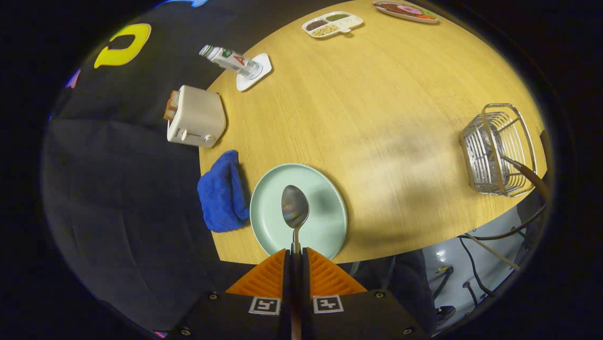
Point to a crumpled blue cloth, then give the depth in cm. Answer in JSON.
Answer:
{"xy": [222, 192], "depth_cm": 34.6}

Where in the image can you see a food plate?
(406,10)

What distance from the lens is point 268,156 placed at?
0.36 meters

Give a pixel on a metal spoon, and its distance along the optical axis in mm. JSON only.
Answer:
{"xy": [294, 208], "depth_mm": 175}

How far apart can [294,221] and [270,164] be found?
8.20 inches

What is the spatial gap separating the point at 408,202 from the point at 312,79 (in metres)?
0.33

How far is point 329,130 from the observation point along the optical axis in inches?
11.42

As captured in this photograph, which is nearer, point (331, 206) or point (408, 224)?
point (408, 224)

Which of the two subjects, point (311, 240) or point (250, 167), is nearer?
point (311, 240)

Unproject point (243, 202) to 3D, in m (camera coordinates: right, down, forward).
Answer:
(-0.123, 0.077, 0.351)

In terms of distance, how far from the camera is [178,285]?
1.509 ft

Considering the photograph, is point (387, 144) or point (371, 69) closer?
point (387, 144)

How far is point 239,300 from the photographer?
5.7 centimetres

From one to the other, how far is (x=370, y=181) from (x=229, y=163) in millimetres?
299

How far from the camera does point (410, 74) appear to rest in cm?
21.3

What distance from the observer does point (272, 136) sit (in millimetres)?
369

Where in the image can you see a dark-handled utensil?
(526, 172)

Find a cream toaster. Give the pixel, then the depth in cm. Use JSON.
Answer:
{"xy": [196, 117], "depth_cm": 39.0}

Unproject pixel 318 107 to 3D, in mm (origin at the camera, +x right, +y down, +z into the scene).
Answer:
(33, -136, 311)

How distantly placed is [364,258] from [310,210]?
0.13 m

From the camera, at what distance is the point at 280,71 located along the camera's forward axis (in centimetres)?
40.0

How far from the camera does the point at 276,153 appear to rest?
1.154ft

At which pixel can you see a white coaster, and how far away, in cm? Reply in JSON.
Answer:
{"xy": [263, 60], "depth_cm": 43.4}
